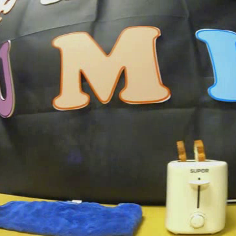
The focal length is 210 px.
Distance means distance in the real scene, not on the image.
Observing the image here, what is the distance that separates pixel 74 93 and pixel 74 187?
1.280ft

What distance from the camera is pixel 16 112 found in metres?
0.781

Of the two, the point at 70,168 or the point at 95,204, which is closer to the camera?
the point at 95,204

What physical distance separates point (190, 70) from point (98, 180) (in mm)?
544

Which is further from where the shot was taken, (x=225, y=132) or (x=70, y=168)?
(x=70, y=168)

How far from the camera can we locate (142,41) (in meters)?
0.731

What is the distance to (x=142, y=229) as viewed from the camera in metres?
0.424

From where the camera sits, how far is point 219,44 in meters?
0.665

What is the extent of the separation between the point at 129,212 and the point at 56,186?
0.356 metres

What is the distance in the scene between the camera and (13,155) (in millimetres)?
759

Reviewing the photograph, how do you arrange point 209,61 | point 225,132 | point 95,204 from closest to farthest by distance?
point 95,204, point 225,132, point 209,61

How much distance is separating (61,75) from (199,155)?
1.892 feet

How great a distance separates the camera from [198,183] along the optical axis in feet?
1.218

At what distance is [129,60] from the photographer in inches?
28.53

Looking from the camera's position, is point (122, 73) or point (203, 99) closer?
point (203, 99)

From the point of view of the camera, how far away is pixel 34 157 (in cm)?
74.2

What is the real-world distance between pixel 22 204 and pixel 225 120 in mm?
694

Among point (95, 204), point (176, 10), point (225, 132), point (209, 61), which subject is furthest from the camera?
point (176, 10)

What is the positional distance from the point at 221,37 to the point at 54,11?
2.446 ft

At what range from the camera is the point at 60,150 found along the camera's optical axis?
0.727 meters

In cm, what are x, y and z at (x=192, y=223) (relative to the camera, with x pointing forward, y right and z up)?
(35.3, 15.6, -23.6)

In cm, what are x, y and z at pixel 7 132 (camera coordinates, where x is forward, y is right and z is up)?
(77.7, -45.4, -4.9)

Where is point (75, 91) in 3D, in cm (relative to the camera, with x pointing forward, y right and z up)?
(73.9, -15.1, 11.1)
